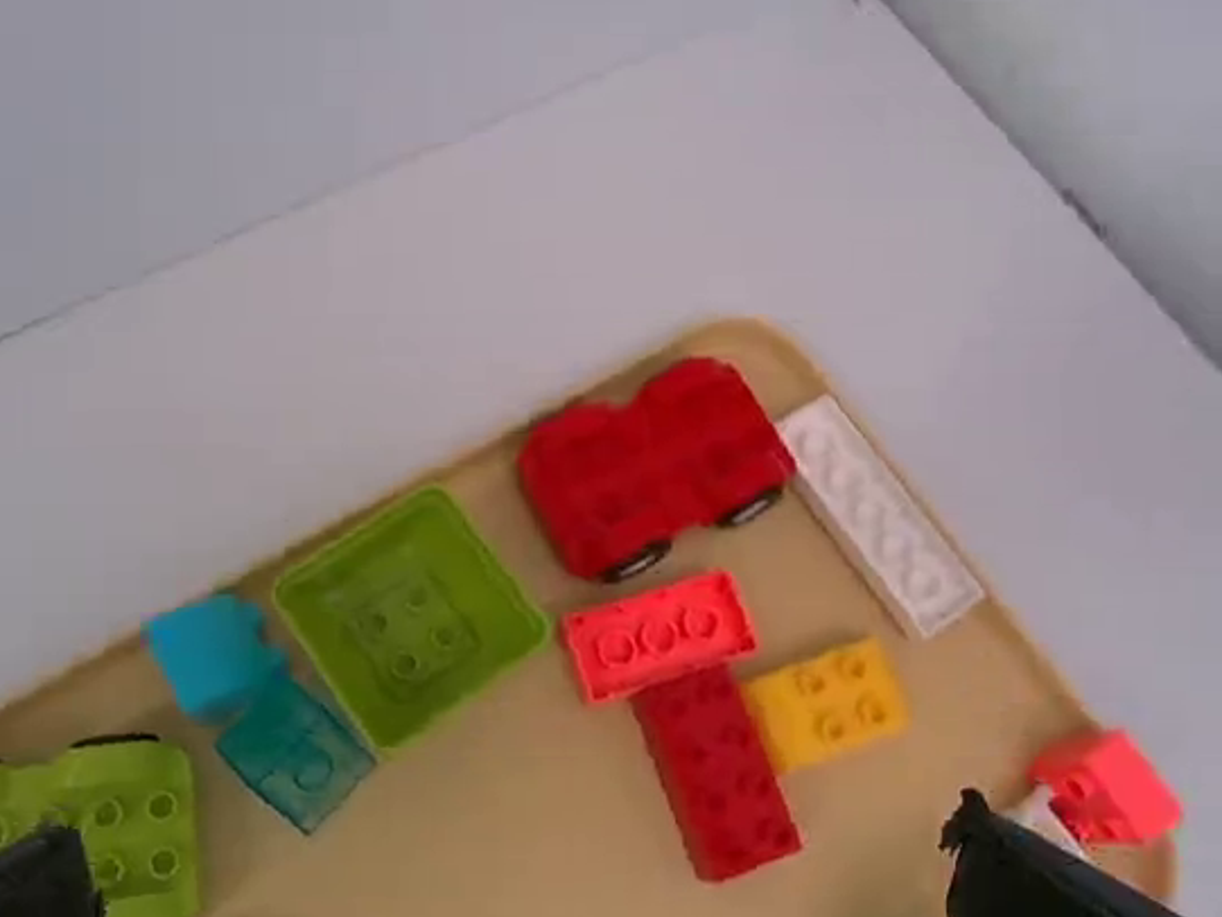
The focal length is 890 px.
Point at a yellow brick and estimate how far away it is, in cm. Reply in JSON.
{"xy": [821, 708], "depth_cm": 29.9}
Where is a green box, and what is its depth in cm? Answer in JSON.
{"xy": [407, 617], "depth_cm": 29.5}
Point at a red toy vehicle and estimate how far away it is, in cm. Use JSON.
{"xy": [690, 455], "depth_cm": 31.8}
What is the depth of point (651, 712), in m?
0.295
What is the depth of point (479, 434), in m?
0.344
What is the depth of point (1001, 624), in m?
0.335
